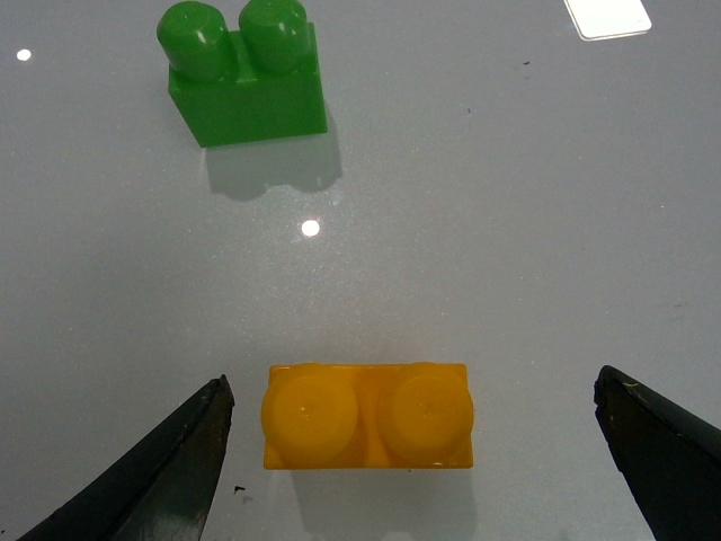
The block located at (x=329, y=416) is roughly 3cm across.
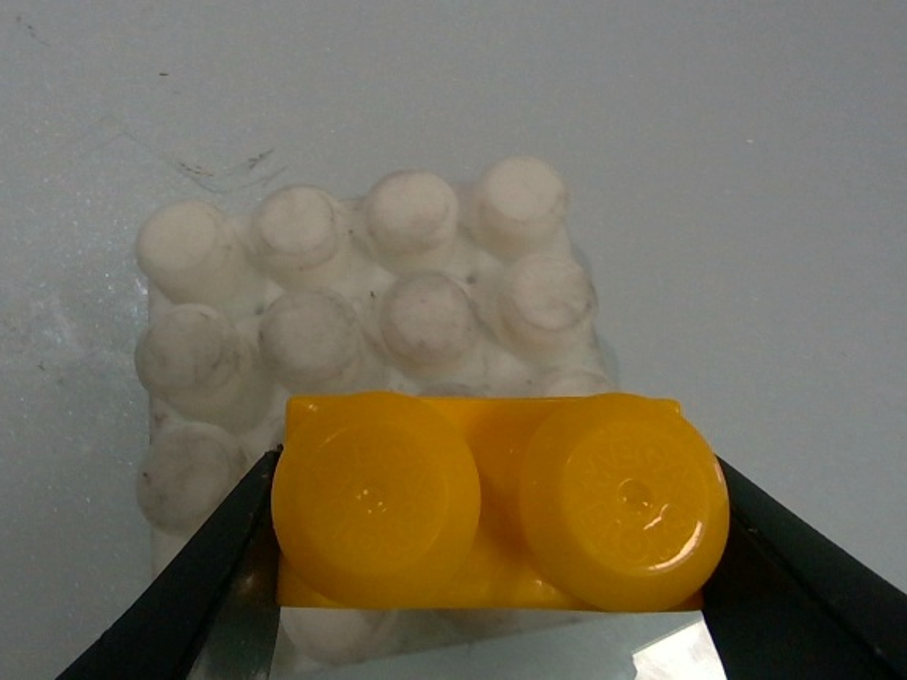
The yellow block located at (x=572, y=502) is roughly 3cm across.
